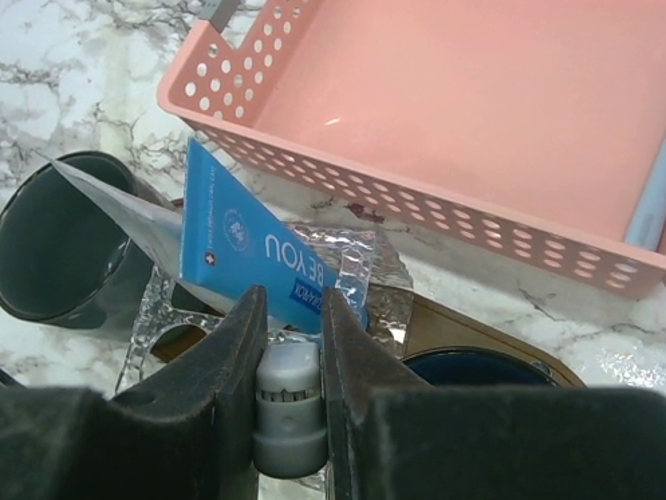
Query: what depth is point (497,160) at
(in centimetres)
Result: 31.6 cm
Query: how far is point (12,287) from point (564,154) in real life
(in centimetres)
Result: 30.8 cm
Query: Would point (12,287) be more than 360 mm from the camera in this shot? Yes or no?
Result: no
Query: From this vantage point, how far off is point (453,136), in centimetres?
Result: 33.0 cm
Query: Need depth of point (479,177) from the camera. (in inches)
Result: 12.4 in
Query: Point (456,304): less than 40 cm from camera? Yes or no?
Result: yes
